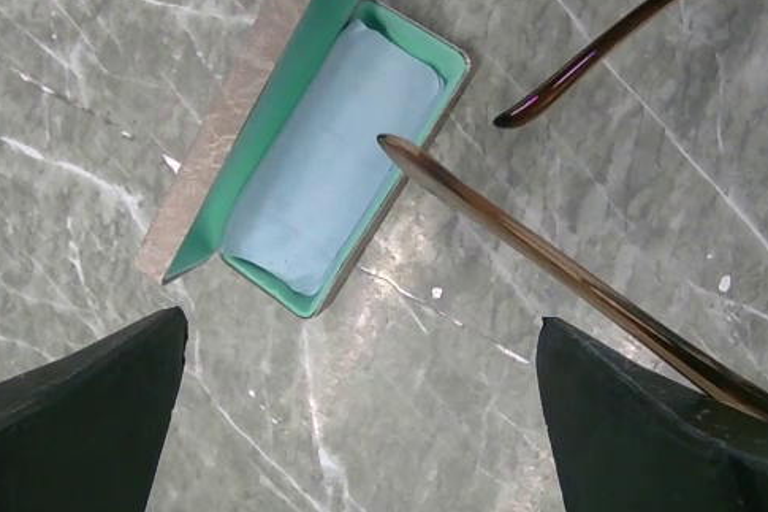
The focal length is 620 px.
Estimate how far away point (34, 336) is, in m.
0.398
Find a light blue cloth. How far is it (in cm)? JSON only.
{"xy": [320, 175], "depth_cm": 32.9}
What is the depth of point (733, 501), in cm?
6.5
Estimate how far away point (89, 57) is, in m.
0.360
